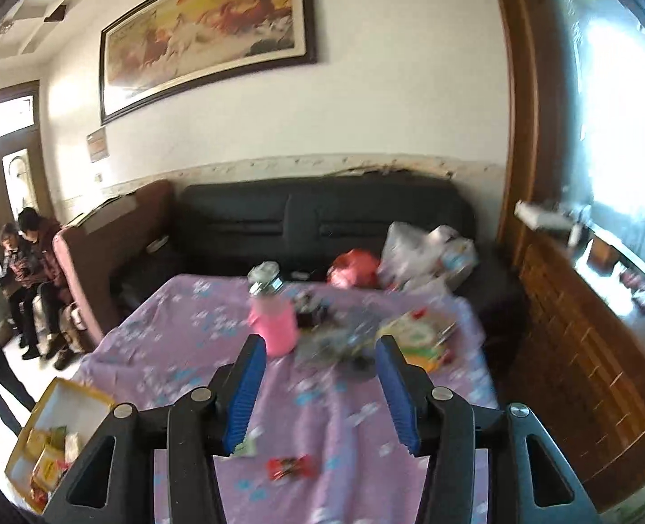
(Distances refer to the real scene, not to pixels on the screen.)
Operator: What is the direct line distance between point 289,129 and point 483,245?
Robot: 133.3 cm
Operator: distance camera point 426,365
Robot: I'd say 44.5 cm.
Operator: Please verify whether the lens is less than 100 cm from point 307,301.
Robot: Yep
